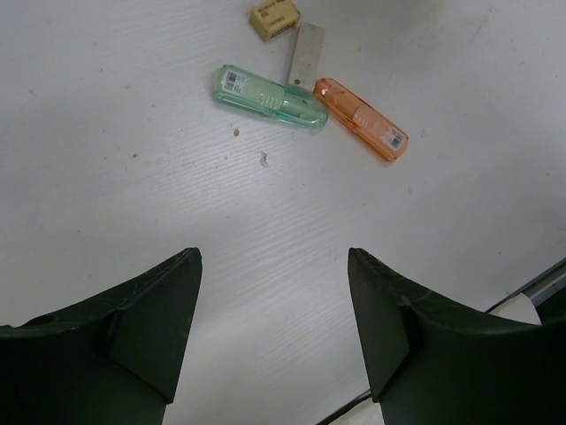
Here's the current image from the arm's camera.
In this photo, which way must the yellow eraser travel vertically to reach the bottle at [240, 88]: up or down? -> Down.
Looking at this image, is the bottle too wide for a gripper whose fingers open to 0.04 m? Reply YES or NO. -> NO.
